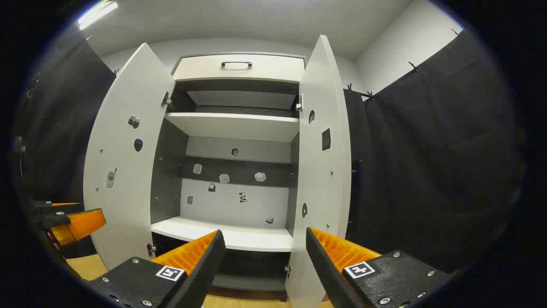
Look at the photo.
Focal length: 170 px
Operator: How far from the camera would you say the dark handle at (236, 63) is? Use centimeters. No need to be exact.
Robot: about 56 cm
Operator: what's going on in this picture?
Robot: a gripper with orange fingers is facing a tall white cabinet with its doors wide open, with dark curtains on both sides.
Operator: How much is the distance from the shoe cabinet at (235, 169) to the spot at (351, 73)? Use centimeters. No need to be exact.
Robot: about 237 cm
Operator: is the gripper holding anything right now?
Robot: no, there's nothing between its fingers.
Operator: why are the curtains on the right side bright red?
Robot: they aren't red, the curtains on the right are black.
